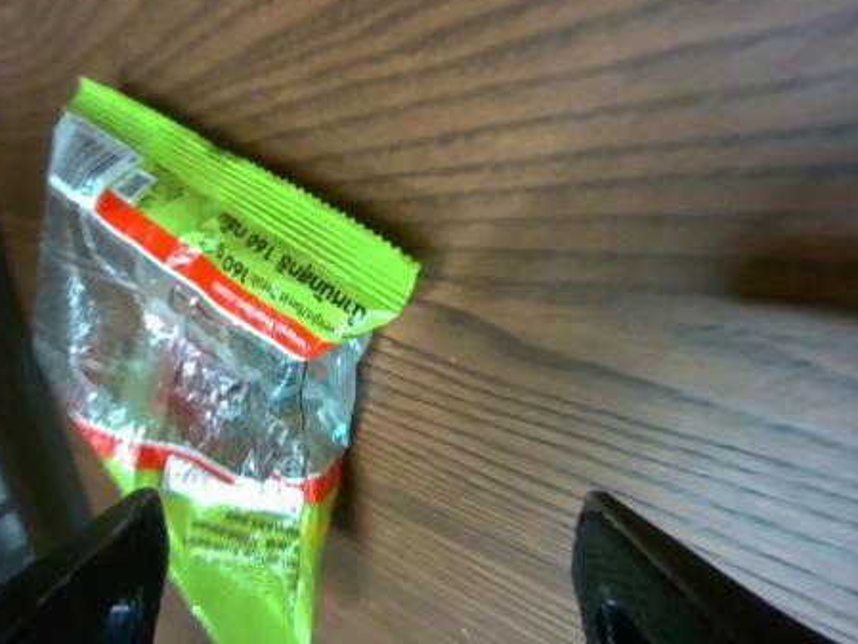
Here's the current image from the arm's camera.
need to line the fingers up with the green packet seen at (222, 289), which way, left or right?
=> Left.
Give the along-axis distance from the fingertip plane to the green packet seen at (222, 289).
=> 7.8 centimeters.
